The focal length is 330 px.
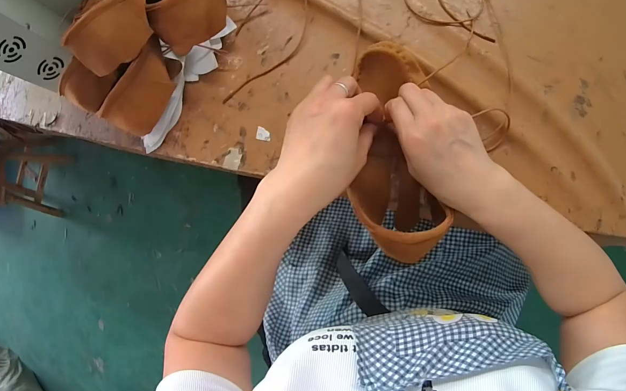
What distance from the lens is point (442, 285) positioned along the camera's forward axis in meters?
0.400

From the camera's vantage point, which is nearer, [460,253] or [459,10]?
[459,10]

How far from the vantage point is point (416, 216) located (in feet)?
1.146

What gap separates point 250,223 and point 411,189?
0.571ft

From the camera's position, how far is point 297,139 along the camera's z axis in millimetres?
278

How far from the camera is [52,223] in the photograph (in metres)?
1.240

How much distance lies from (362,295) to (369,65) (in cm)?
27.0

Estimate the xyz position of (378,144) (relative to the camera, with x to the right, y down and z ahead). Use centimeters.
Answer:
(7.1, -5.4, 34.9)

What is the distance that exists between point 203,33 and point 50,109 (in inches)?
14.30

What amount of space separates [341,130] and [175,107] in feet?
0.743

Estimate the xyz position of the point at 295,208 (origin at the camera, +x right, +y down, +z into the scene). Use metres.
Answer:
(-0.014, 0.011, 0.265)

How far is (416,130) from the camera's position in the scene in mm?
273

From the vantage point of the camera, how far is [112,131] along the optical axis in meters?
0.408

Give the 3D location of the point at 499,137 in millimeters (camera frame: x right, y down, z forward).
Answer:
(209, -62, 324)

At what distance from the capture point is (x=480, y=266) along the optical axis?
416 millimetres

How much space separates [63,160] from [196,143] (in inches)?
52.29

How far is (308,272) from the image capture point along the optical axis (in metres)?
0.479

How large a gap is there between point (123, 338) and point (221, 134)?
1300mm

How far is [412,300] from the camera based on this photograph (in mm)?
384
